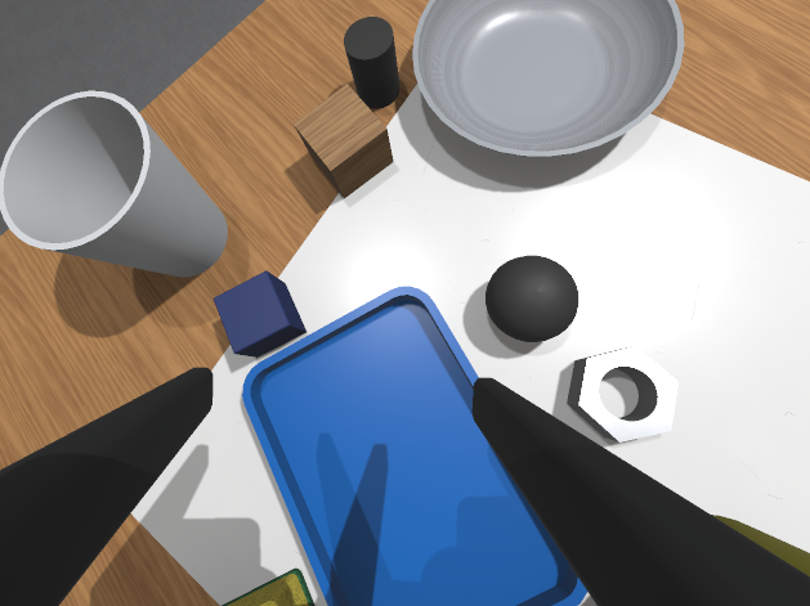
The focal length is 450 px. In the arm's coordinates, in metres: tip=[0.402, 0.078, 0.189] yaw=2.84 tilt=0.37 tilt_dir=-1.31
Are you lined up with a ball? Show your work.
Ball: pixel (532, 299)
Spot straight below the gripper: (383, 390)
Error right in the picture ≈ 0.072 m
Error up in the picture ≈ 0.042 m
Picture right, in the arm's axes = (cos(yaw), sin(yaw)) = (cos(2.84), sin(2.84)) = (-0.955, 0.297)
Picture up, in the arm's axes = (-sin(yaw), cos(yaw)) = (-0.297, -0.955)
Move = error right × picture right + error up × picture up = 0.072 × (-0.955, 0.297) + 0.042 × (-0.297, -0.955) = (-0.081, -0.019) m
Goal = tip + move = (0.402, 0.078) + (-0.081, -0.019) = (0.321, 0.059) m
Length of the move = √((-0.081)² + (-0.019)²) = 0.083 m
Lined up (within 0.02 m)? 0.083 ≥ 0.02, so no
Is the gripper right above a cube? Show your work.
Cube: pixel (259, 315)
Spot straight below the gripper: (383, 390)
Error right in the picture ≈ -0.062 m
Error up in the picture ≈ 0.035 m
Picture right, in the arm's axes = (cos(yaw), sin(yaw)) = (cos(2.84), sin(2.84)) = (-0.955, 0.297)
Picture up, in the arm's axes = (-sin(yaw), cos(yaw)) = (-0.297, -0.955)
Move = error right × picture right + error up × picture up = -0.062 × (-0.955, 0.297) + 0.035 × (-0.297, -0.955) = (0.049, -0.052) m
Goal = tip + move = (0.402, 0.078) + (0.049, -0.052) = (0.451, 0.026) m
Length of the move = √(0.049² + (-0.052)²) = 0.071 m
Lined up (within 0.02 m)? 0.071 ≥ 0.02, so no
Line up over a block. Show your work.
Block: pixel (345, 140)
Spot straight below the gripper: (383, 390)
Error right in the picture ≈ -0.019 m
Error up in the picture ≈ 0.130 m
Picture right, in the arm's axes = (cos(yaw), sin(yaw)) = (cos(2.84), sin(2.84)) = (-0.955, 0.297)
Picture up, in the arm's axes = (-sin(yaw), cos(yaw)) = (-0.297, -0.955)
Move = error right × picture right + error up × picture up = -0.019 × (-0.955, 0.297) + 0.130 × (-0.297, -0.955) = (-0.020, -0.130) m
Goal = tip + move = (0.402, 0.078) + (-0.020, -0.130) = (0.382, -0.052) m
Length of the move = √((-0.020)² + (-0.130)²) = 0.132 m
Lined up before the move (within 0.02 m)? 0.132 ≥ 0.02, so no
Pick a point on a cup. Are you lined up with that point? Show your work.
Cup: pixel (95, 178)
Spot straight below the gripper: (383, 390)
Error right in the picture ≈ -0.155 m
Error up in the picture ≈ 0.108 m
Picture right, in the arm's axes = (cos(yaw), sin(yaw)) = (cos(2.84), sin(2.84)) = (-0.955, 0.297)
Picture up, in the arm's axes = (-sin(yaw), cos(yaw)) = (-0.297, -0.955)
Move = error right × picture right + error up × picture up = -0.155 × (-0.955, 0.297) + 0.108 × (-0.297, -0.955) = (0.116, -0.149) m
Goal = tip + move = (0.402, 0.078) + (0.116, -0.149) = (0.518, -0.071) m
Length of the move = √(0.116² + (-0.149)²) = 0.189 m
Lined up (within 0.02 m)? 0.189 ≥ 0.02, so no
